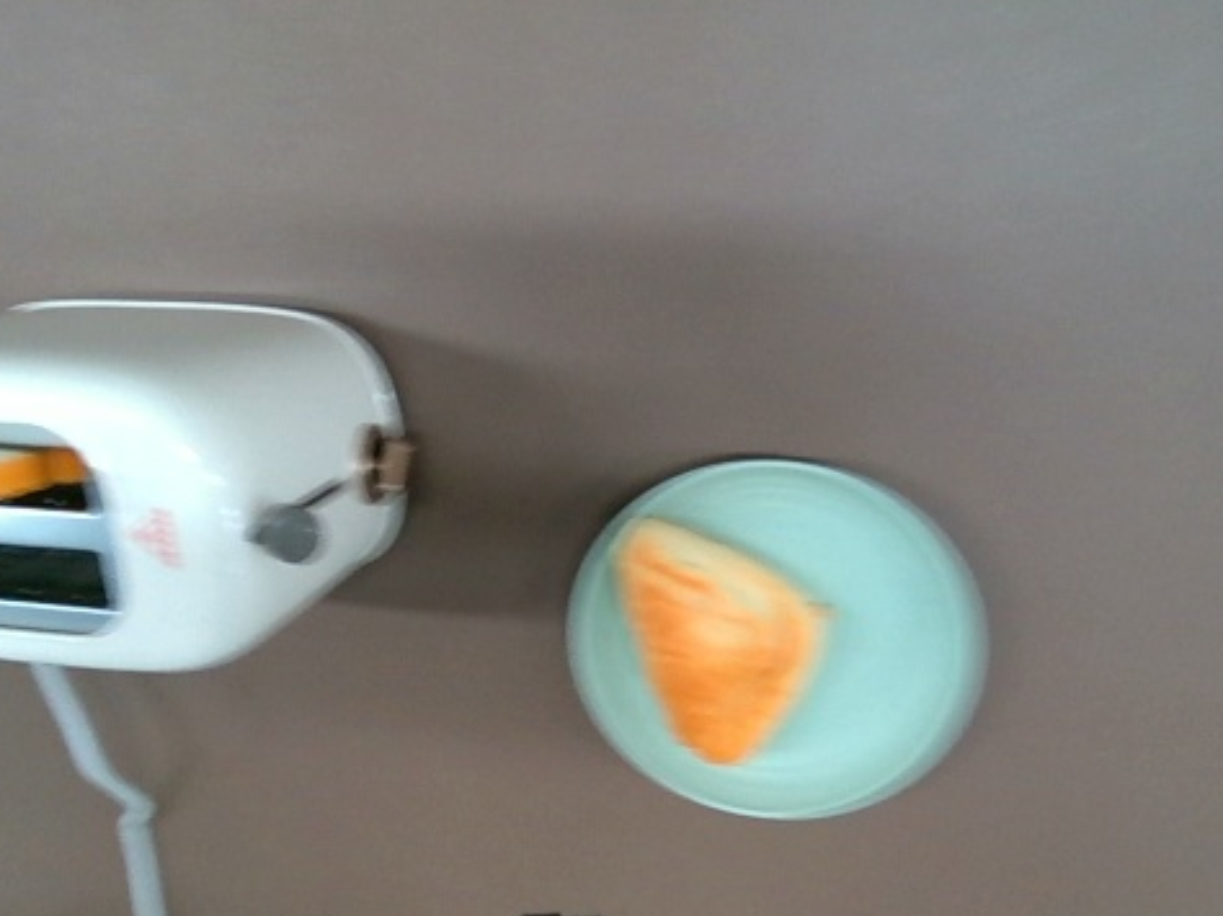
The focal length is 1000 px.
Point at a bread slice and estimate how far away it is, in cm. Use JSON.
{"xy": [728, 633], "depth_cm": 47.6}
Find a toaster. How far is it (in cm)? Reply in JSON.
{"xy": [236, 439], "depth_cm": 37.9}
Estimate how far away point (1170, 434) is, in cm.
44.6
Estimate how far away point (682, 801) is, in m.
0.57
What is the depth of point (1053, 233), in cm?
42.4
